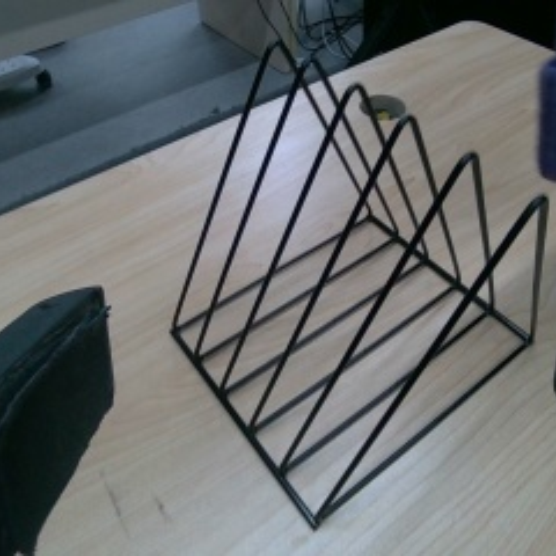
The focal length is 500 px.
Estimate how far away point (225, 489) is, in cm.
28.1
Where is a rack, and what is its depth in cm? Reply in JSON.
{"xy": [337, 309], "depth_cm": 36.0}
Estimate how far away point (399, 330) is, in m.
0.346
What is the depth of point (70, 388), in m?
0.077
